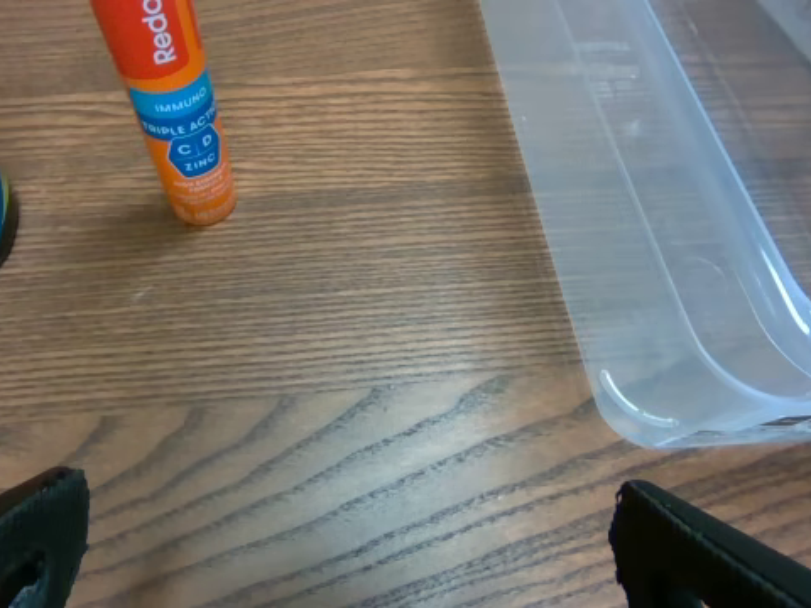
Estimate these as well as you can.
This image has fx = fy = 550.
Should you shift left or right to be lined up with the container seen at <769, 301>? -> right
The container seen at <769, 301> — how far ahead of the fingertips along the approach axis? (Unit: centimetres) Leave out the unit. -> 3.9
need the TCP aimed at the container seen at <769, 301>, camera frame up or down? -> up
